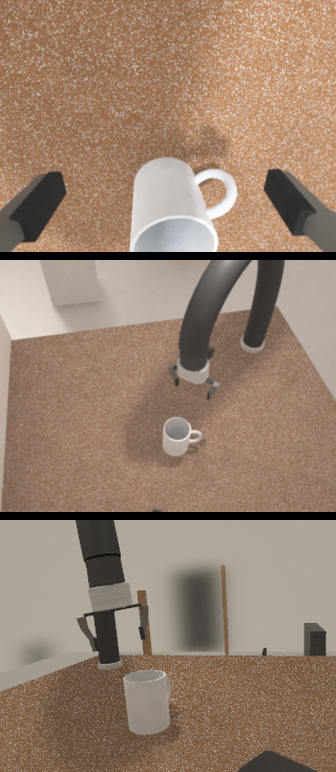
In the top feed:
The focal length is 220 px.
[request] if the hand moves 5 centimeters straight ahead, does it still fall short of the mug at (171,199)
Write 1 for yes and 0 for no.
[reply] 1
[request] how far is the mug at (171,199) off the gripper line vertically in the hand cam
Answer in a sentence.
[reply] In the gripper's frame, the mug at (171,199) sits relative to its pointing line, up or down, at 7 centimeters down.
